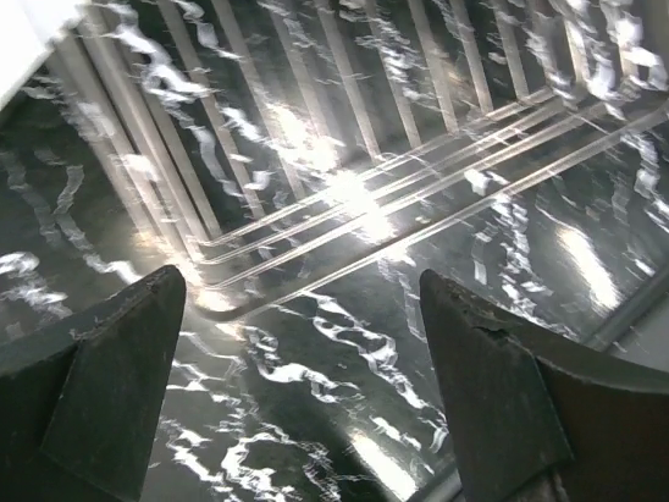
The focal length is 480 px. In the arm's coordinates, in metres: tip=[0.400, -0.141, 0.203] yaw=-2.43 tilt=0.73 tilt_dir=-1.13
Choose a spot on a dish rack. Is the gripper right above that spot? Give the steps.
Dish rack: at (292, 95)
Going straight down, the gripper lands at: (241, 194)
Gap right in the picture ≈ 0.035 m
Gap up in the picture ≈ 0.069 m
Picture right, in the arm's axes = (cos(yaw), sin(yaw)) = (cos(-2.43), sin(-2.43)) = (-0.757, -0.653)
Picture up, in the arm's axes = (-sin(yaw), cos(yaw)) = (0.653, -0.757)
Move = gap right · picture right + gap up · picture up = 0.035 · (-0.757, -0.653) + 0.069 · (0.653, -0.757) = (0.019, -0.075) m
New position = tip + move = (0.400, -0.141) + (0.019, -0.075) = (0.419, -0.216) m
Length of the move = √(0.019² + (-0.075)²) = 0.077 m
Lined up (within 0.02 m)? 0.077 ≥ 0.02, so no
